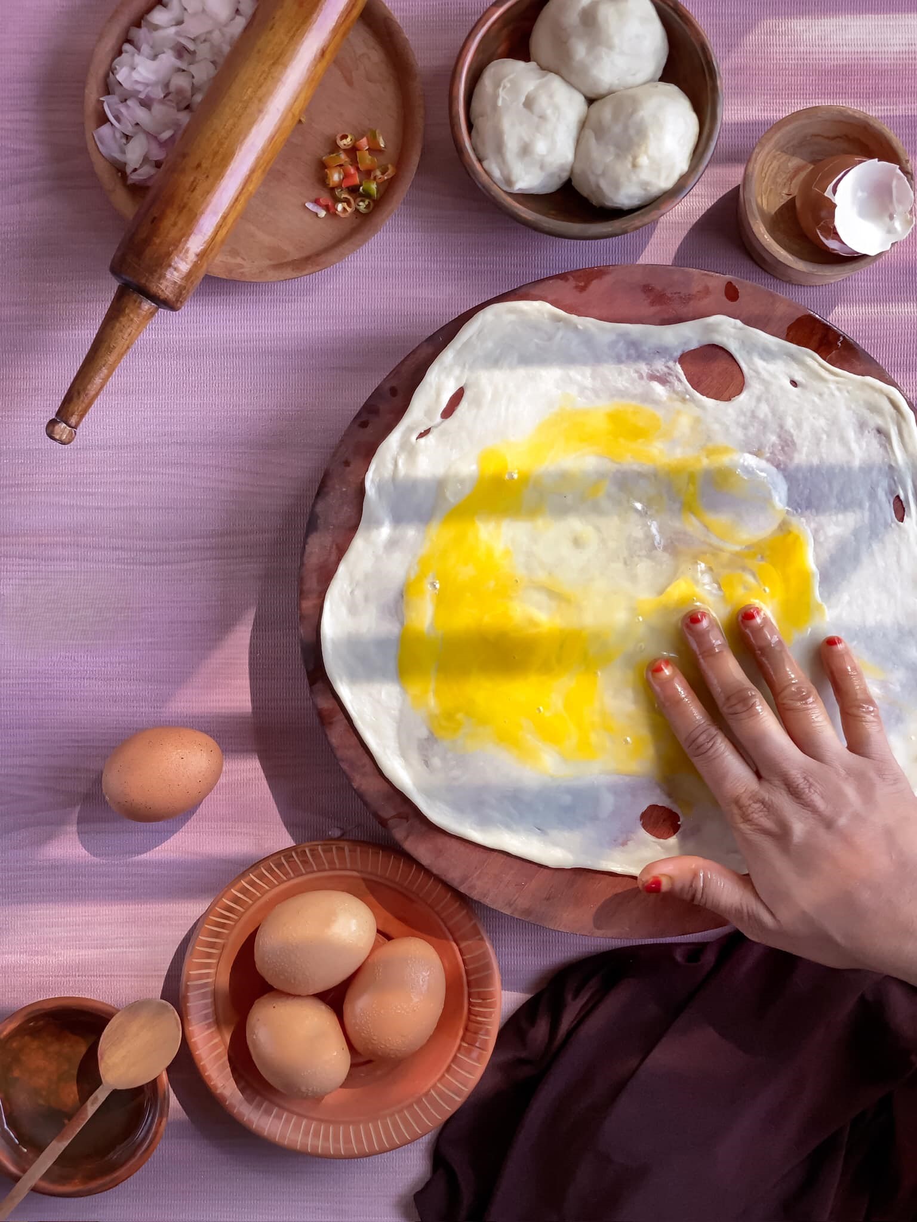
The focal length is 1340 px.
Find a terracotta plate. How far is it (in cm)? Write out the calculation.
Position in the image: (369, 1083)
Edge pixels: (208, 912), (470, 1090)
Apparent size = √((470 - 208)² + (1090 - 912)²) = 317 px
Actual size ≈ 15.1 cm
Distance = focal length × actual size / apparent size = 1340 × 15.1 / 317 = 63.8 cm
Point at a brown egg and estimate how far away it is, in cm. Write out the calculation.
Position in the image: (395, 1000)
Edge pixels: (369, 1056), (422, 940)
Apparent size = √((422 - 369)² + (1056 - 940)²) = 128 px
Actual size ≈ 5.8 cm
Distance = focal length × actual size / apparent size = 1340 × 5.8 / 128 = 60.7 cm
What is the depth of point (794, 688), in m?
0.609
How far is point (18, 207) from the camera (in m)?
0.668
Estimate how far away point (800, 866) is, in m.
0.600
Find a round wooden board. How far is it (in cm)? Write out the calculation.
Position in the image: (344, 518)
Edge pixels: (446, 880), (622, 269)
Apparent size = √((622 - 446)² + (880 - 269)²) = 636 px
Actual size ≈ 30.2 cm
Distance = focal length × actual size / apparent size = 1340 × 30.2 / 636 = 63.6 cm
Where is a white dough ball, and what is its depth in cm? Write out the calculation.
Position in the image: (525, 126)
Edge pixels: (510, 60), (542, 194)
Apparent size = √((542 - 510)² + (194 - 60)²) = 138 px
Actual size ≈ 6.3 cm
Distance = focal length × actual size / apparent size = 1340 × 6.3 / 138 = 61.2 cm
